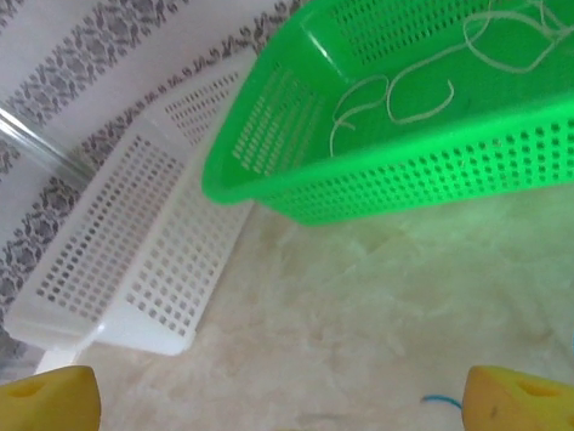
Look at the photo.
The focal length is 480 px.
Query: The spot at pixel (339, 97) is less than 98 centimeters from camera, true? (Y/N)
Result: Y
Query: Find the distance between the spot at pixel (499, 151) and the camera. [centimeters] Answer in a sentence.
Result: Seen from the camera, the spot at pixel (499, 151) lies at a depth of 26.1 centimeters.
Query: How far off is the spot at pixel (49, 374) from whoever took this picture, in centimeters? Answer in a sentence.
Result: The spot at pixel (49, 374) is at a depth of 8.4 centimeters.
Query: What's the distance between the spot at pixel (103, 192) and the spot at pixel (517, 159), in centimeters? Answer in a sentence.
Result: The actual distance between the spot at pixel (103, 192) and the spot at pixel (517, 159) is close to 51.0 centimeters.
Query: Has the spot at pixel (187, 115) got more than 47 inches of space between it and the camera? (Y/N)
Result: N
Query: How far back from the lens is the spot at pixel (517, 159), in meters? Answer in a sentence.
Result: From the viewpoint of this photo, the spot at pixel (517, 159) is 0.265 meters away.
